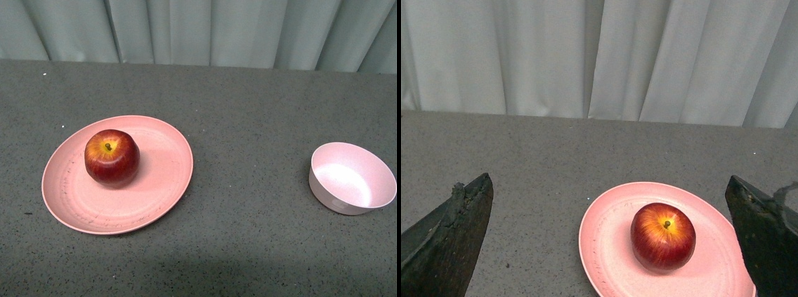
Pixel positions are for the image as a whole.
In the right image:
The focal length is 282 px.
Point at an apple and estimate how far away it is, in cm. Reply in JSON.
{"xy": [663, 236], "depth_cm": 33.4}
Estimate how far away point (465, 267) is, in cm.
8.1
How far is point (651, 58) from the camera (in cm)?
62.2
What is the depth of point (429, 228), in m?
0.070
